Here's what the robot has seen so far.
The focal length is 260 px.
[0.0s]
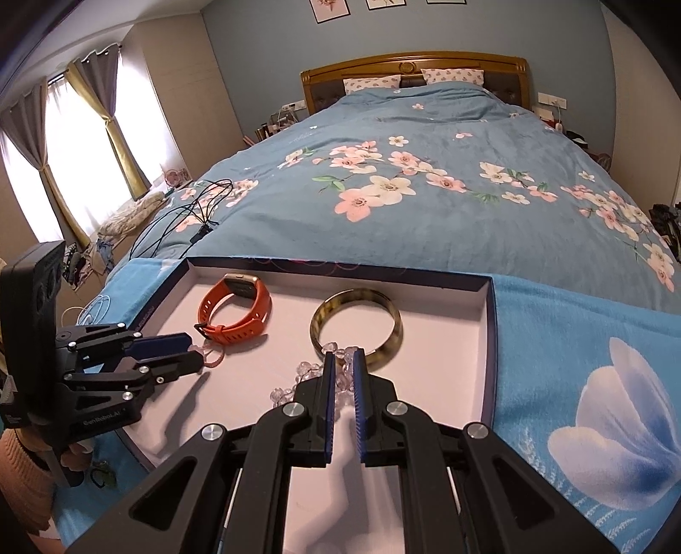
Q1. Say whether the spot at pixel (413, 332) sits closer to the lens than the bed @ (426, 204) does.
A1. Yes.

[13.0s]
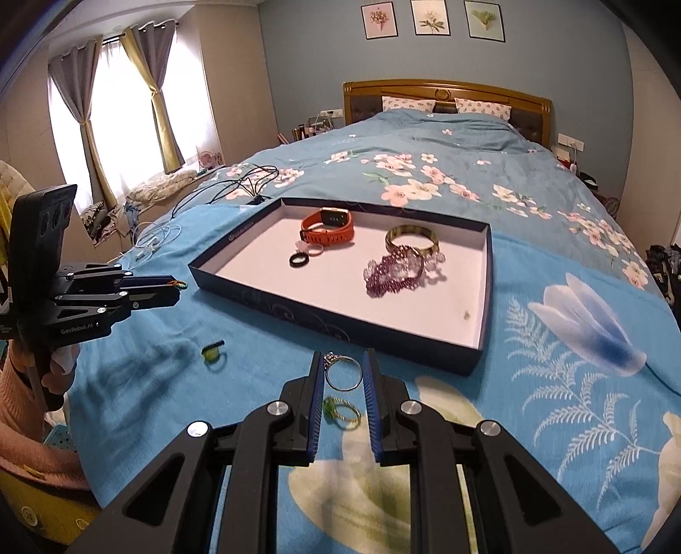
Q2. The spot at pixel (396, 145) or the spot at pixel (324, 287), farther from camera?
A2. The farther one is the spot at pixel (396, 145).

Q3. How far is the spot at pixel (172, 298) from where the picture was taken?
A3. 18.2 centimetres or so.

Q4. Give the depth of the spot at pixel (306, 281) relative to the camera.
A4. 26.3 centimetres.

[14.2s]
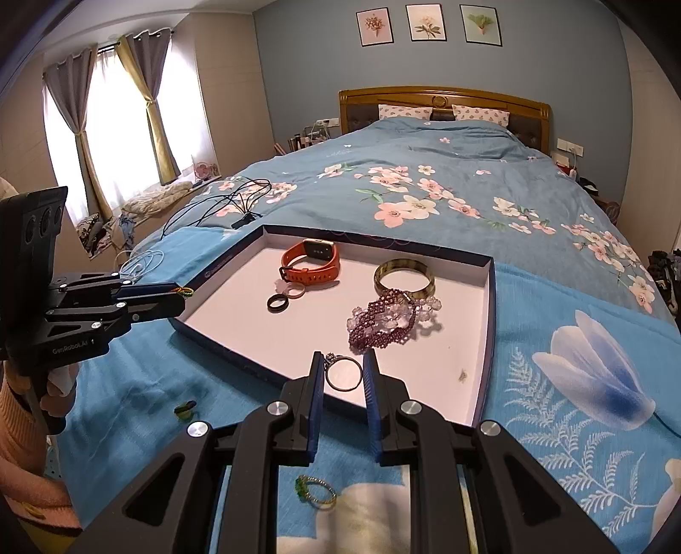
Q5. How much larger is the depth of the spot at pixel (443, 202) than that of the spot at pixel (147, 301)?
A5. About 42.6 centimetres.

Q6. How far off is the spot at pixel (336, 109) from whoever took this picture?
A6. It's 204.2 centimetres away.

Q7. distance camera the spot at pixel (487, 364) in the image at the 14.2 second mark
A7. That's 15.1 centimetres.

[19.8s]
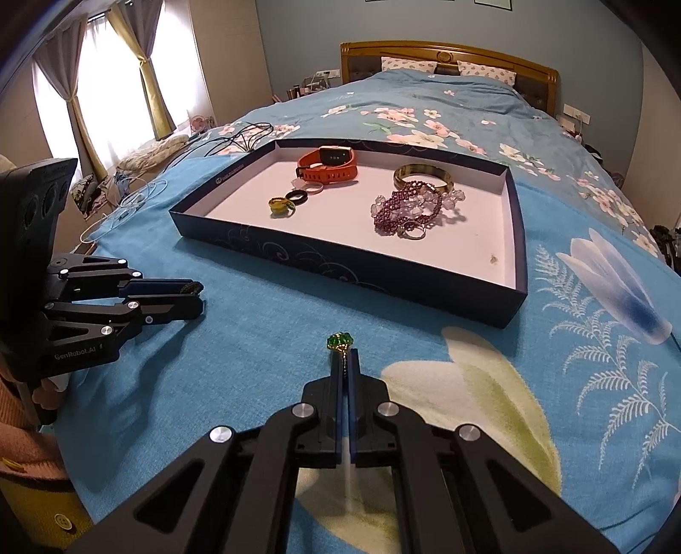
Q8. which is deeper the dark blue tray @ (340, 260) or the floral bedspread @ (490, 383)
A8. Looks like the dark blue tray.

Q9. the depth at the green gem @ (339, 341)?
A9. About 13.2 centimetres.

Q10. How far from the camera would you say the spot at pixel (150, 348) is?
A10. Depth: 14.7 centimetres.

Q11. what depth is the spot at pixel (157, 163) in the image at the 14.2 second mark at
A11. Depth: 179.1 centimetres.

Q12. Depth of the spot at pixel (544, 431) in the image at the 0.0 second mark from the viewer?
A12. I'd estimate 9.8 centimetres.

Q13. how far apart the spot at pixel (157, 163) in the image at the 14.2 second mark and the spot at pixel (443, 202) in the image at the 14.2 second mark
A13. It's about 255.9 centimetres.

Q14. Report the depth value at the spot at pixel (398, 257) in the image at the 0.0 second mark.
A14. 34.5 centimetres.

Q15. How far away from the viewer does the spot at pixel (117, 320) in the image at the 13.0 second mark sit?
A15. Its depth is about 13.9 centimetres.

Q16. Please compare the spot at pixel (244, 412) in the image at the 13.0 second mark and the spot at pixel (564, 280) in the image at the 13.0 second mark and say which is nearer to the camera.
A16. It's the spot at pixel (244, 412) in the image at the 13.0 second mark.

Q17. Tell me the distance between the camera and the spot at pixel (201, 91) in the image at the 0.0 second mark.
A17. The depth is 169.3 centimetres.

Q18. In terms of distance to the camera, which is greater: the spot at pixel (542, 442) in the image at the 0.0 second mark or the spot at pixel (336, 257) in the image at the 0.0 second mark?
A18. The spot at pixel (336, 257) in the image at the 0.0 second mark is the farther one.

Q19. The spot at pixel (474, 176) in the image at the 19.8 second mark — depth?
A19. It's roughly 23.0 centimetres from the lens.

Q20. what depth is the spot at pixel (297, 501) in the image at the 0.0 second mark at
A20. It's 10.7 centimetres away.

